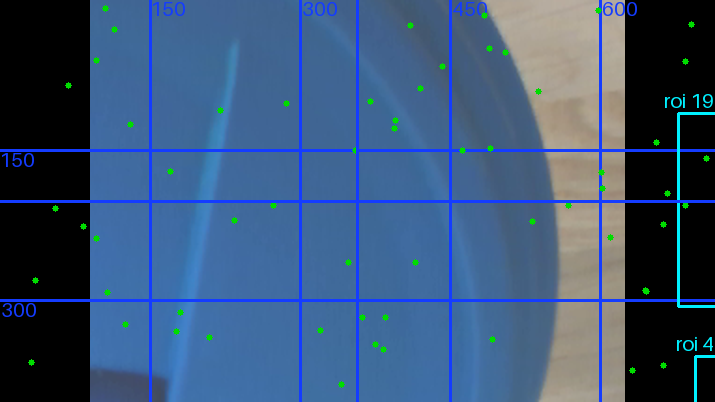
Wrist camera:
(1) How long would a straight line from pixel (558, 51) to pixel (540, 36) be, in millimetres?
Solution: roughly 7 millimeters
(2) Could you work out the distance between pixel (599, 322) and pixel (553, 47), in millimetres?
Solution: roughly 92 millimeters
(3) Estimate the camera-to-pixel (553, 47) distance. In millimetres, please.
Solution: roughly 329 millimeters
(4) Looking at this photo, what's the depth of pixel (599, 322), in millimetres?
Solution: roughly 363 millimeters
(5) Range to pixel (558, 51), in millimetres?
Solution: roughly 329 millimeters
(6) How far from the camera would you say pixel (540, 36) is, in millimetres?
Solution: roughly 328 millimeters
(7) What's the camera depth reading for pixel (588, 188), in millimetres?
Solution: roughly 346 millimeters
